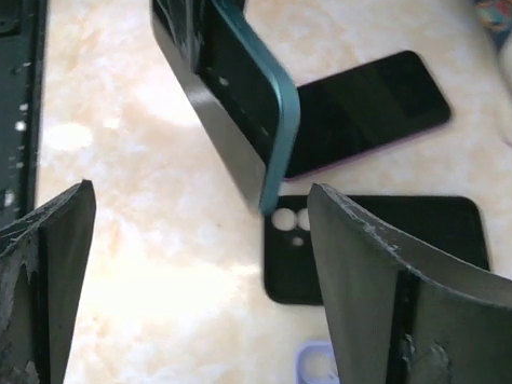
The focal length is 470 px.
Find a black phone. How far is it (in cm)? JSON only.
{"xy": [378, 103], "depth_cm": 36.5}
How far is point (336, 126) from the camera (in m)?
0.362
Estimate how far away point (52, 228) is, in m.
0.108
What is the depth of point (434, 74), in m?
0.376
